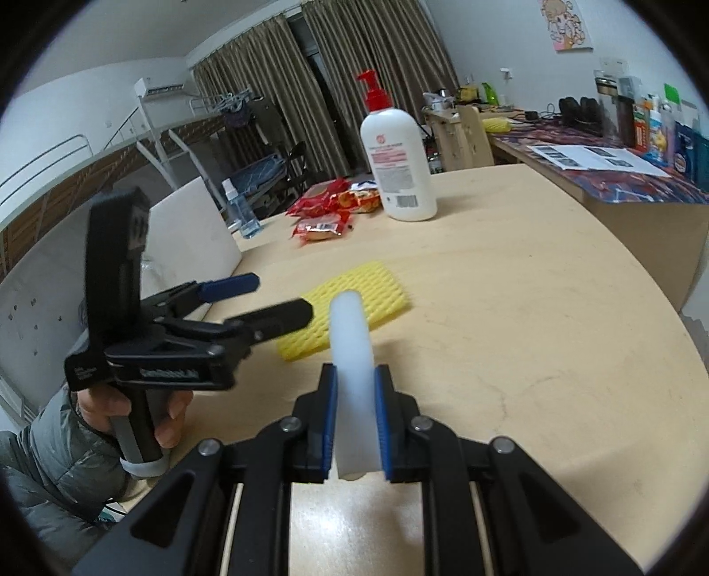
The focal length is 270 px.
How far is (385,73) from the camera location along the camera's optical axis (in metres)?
2.386

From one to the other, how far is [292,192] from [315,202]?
3209 millimetres

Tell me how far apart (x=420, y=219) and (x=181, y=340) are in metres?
0.289

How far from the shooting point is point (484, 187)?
35.2 cm

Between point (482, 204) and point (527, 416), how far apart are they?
0.280 meters

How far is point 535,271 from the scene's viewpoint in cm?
19.7

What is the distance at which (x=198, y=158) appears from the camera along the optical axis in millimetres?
2812

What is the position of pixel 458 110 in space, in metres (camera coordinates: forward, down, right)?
(0.769, -0.713, 0.386)

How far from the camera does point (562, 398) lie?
117mm

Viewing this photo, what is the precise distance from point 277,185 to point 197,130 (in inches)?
51.85

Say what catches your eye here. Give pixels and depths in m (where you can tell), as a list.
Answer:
- metal loft bed [146, 133]
- wall air conditioner [161, 90]
- white foam strip [351, 354]: 0.130 m

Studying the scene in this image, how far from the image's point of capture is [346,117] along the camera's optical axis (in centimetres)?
283.4

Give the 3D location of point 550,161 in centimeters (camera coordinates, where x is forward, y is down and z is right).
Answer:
(36.7, -26.8, 37.3)

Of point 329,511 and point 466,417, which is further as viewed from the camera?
point 466,417

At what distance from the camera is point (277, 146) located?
3026 mm

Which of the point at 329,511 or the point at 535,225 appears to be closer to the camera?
the point at 329,511

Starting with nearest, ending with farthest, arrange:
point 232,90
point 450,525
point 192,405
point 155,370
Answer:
point 450,525 → point 155,370 → point 192,405 → point 232,90

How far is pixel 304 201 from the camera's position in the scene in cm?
43.9
